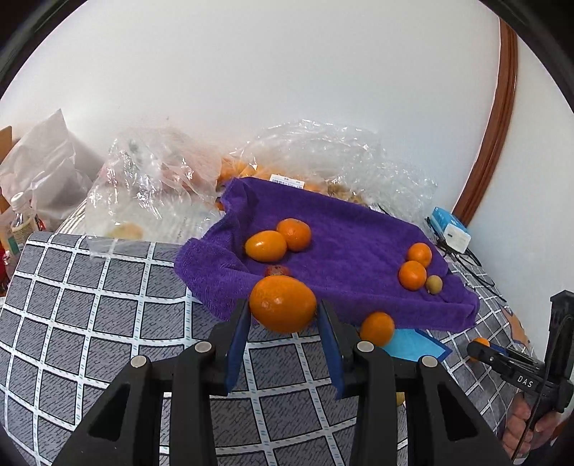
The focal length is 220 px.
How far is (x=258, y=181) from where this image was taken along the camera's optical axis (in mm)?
314

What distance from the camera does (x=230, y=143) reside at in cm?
39.5

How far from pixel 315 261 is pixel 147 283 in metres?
0.178

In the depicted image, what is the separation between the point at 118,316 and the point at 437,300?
0.372 metres

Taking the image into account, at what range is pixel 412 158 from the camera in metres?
0.471

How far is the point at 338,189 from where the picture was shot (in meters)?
0.395

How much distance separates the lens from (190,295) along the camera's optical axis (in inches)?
6.63

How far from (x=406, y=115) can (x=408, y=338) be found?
0.489 m

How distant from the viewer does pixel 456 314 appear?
205 mm

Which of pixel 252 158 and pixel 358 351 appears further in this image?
pixel 252 158

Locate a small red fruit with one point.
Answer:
[277,270]

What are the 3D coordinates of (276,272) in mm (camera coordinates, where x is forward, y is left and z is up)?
(190, 6, -21)

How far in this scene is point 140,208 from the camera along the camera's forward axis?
8.46 inches

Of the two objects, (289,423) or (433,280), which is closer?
(289,423)

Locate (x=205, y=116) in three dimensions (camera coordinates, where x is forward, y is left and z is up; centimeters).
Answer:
(35.3, 15.1, 25.4)

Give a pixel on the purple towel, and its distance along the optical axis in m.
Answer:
[344, 233], 0.327 m

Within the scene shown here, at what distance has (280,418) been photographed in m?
0.114

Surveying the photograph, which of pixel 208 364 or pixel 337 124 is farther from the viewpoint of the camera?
pixel 337 124

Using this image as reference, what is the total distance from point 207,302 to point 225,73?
0.402 metres
